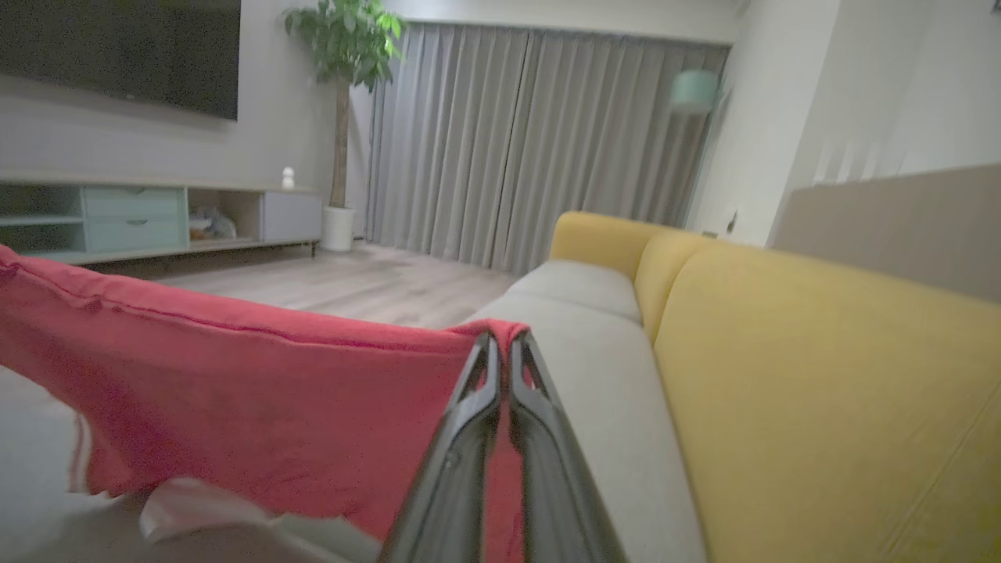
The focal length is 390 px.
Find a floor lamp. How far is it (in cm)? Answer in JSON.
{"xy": [694, 91], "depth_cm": 247.6}
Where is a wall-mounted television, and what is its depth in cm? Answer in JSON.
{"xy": [117, 54], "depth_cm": 168.8}
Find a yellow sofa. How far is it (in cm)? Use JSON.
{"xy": [783, 375], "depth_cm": 46.0}
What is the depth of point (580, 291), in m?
1.645
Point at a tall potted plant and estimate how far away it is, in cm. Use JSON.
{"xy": [345, 48], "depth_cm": 272.1}
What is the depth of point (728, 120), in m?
2.442
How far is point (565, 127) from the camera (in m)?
3.293
